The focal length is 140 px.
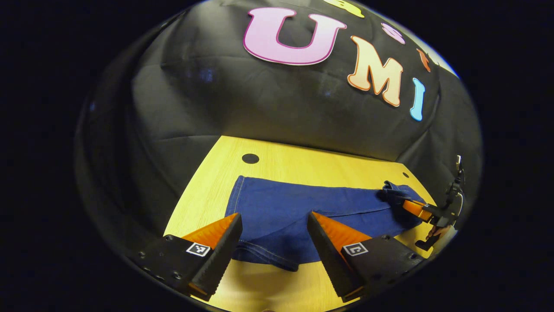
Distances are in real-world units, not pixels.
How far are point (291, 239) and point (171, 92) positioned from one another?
62.8cm

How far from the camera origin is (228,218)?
0.418 ft

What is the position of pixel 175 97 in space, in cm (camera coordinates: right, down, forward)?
(-37.9, -26.2, 36.9)

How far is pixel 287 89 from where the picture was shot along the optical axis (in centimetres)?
39.5

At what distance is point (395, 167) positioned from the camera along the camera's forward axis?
58.4 centimetres

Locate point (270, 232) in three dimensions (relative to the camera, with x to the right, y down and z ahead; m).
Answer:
(-0.012, 0.151, 0.220)

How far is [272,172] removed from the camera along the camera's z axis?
39.3 cm

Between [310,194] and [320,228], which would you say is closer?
[320,228]

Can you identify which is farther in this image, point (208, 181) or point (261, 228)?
point (208, 181)

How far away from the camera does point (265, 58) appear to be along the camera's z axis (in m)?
0.314

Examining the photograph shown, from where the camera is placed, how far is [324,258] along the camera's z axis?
80 mm

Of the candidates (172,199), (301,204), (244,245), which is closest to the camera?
(244,245)

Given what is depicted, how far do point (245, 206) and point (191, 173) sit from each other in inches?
20.25

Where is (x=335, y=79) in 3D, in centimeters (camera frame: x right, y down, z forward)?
(19.4, -29.7, 36.2)

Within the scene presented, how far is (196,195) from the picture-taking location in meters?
0.266

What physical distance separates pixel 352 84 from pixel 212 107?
0.511m

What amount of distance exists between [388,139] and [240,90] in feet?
2.368

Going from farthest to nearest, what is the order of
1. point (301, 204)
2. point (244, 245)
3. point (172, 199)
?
1. point (172, 199)
2. point (301, 204)
3. point (244, 245)

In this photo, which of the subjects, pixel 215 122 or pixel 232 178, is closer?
pixel 232 178

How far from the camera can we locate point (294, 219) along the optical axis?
25.0cm

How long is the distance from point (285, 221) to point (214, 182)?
0.647 feet

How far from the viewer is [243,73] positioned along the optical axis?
34.9 centimetres

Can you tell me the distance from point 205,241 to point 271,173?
0.314 m
